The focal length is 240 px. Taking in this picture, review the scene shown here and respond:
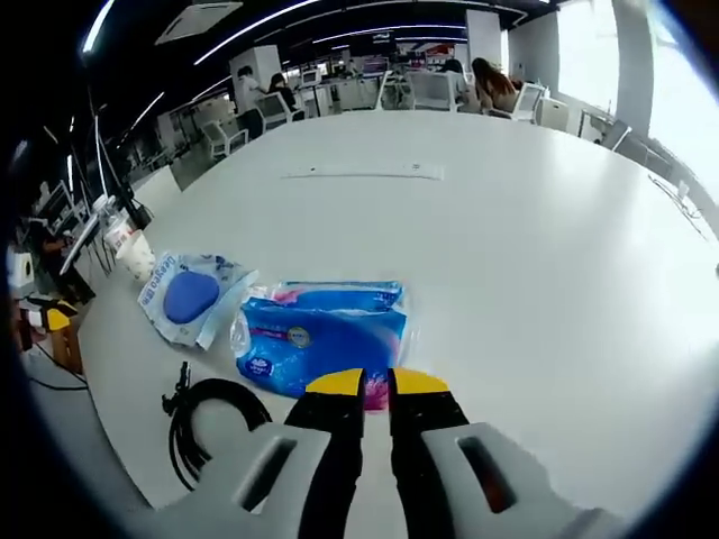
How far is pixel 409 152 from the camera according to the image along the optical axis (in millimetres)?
435

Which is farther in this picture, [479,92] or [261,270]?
[479,92]

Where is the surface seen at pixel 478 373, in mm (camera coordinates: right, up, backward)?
(78, -80, -146)

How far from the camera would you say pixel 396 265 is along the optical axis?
0.757ft

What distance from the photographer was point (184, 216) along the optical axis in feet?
1.37

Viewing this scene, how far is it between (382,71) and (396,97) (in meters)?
0.86

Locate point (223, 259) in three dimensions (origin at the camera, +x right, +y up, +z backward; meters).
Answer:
(-0.186, 0.004, -0.261)

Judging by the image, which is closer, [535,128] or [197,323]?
[197,323]

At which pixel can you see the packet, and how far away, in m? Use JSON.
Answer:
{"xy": [191, 297], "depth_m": 0.222}

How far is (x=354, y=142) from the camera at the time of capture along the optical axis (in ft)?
1.72

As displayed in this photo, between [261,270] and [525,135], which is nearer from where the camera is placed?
[261,270]

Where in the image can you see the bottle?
(112, 234)

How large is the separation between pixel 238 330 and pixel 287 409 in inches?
2.85

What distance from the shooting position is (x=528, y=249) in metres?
0.22

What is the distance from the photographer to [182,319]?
20.0 centimetres

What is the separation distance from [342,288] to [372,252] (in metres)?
0.06

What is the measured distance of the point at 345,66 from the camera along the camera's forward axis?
304.1 cm

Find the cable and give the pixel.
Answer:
(203, 418)

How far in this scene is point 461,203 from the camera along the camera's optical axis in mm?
290

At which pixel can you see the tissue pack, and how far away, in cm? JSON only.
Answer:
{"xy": [322, 332], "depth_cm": 16.7}

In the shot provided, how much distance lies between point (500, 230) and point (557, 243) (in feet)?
0.26
